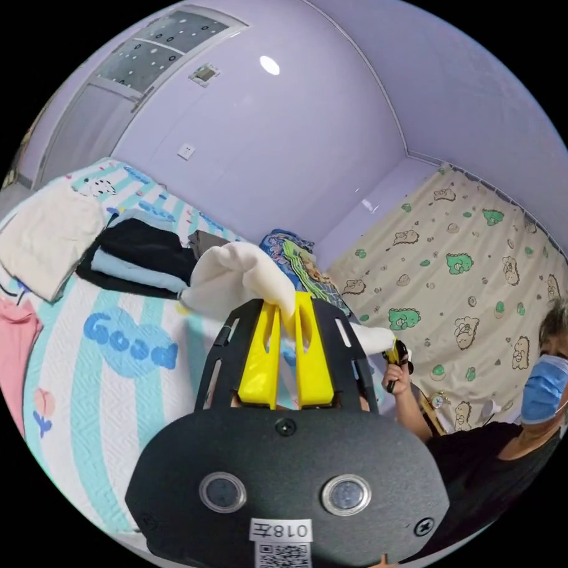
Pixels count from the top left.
Order the point at (181, 276) and the point at (443, 246) by distance to the camera: which is closest?
the point at (181, 276)
What's nearer the camera in this picture, the point at (145, 310) or the point at (430, 308)?
the point at (145, 310)
the point at (273, 234) further from lens than the point at (151, 251)
Reply YES or NO.
YES
Give the depth of the point at (394, 237) relative to the camera. (Unit: meters)
1.496m
How far off is the point at (394, 237) from the point at (430, 308) in meters?
0.772m
How far apart are the point at (181, 276) and the point at (273, 234) in real space, point to point in meters?
1.356m
